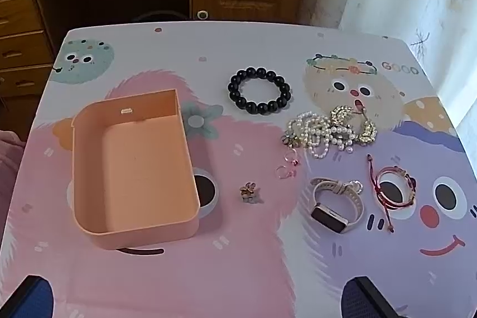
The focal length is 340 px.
Prompt: I'm about to grab the peach plastic tray. How wide is it (cm)?
Response: Something like 14.0 centimetres.

